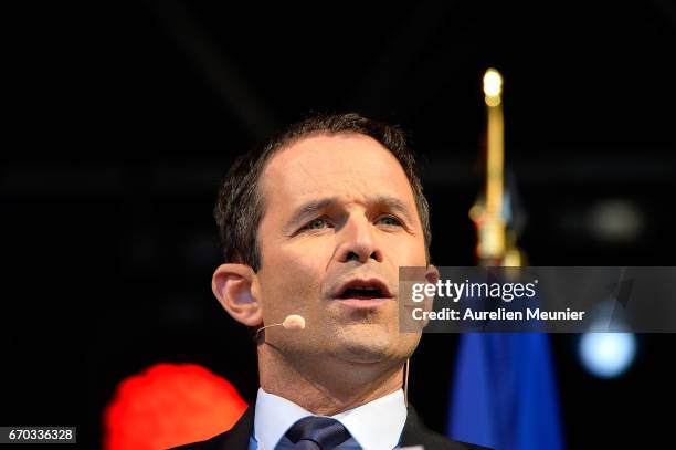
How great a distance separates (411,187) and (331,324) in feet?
1.54

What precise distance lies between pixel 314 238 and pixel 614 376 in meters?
1.35

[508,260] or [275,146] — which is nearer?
[275,146]

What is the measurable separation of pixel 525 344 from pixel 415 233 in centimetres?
74

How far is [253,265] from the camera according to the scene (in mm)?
3889

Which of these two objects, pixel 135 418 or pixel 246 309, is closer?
pixel 246 309

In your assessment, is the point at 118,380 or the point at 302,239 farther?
the point at 118,380

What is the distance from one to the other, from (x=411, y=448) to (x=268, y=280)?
1.22 feet

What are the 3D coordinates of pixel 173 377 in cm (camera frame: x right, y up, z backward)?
(-37, -34, -499)

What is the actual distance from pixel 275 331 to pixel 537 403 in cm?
87

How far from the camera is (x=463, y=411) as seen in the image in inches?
178

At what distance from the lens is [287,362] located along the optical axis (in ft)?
12.4

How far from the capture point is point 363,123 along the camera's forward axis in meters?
4.02

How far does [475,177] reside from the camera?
5414 mm

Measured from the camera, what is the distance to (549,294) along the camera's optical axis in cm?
411

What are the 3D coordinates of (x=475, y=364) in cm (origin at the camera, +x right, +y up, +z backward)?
(28, -28, -457)

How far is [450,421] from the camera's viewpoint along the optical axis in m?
4.63

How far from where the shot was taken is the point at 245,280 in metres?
3.94

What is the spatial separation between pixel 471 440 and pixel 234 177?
0.75 m

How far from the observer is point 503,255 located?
5.01m

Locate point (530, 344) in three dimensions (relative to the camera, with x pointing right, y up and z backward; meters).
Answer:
(0.39, -0.24, -4.52)
